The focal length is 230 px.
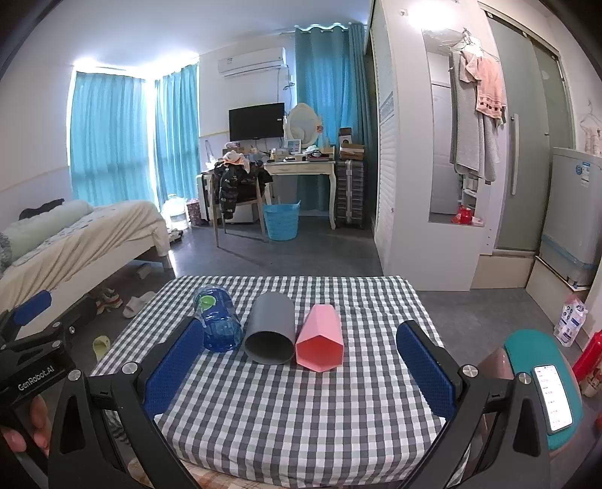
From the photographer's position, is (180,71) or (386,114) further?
(180,71)

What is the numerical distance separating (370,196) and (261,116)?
159.0 cm

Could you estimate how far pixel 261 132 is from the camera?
251.2cm

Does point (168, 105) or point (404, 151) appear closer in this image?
point (404, 151)

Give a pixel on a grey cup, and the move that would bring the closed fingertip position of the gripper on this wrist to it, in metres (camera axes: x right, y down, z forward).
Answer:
(270, 329), offset (-0.040, 0.060, 0.152)

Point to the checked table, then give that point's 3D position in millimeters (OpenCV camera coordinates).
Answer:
(282, 406), at (-23, 188, 241)

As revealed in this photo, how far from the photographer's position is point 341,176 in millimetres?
2204

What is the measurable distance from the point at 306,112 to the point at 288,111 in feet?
0.842

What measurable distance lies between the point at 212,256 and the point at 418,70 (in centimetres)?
200.3

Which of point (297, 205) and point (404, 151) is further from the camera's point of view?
point (297, 205)

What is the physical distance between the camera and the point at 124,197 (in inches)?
100.81

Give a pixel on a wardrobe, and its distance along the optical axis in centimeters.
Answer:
[406,187], 106.7 centimeters

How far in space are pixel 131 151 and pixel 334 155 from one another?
9.519 ft

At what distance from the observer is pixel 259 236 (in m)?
2.270

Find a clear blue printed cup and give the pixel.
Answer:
[218,323]

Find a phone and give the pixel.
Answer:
(553, 394)

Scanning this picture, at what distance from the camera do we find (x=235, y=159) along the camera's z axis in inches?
65.44

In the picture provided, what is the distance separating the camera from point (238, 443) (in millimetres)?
188

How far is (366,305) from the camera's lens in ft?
1.386

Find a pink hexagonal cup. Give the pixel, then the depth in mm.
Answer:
[320,338], 272 mm

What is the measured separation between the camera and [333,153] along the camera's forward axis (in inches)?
90.69

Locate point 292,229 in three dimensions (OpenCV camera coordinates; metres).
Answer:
(-0.081, -0.219, 2.164)

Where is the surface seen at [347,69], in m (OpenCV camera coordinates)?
(0.535, -2.128, 2.021)
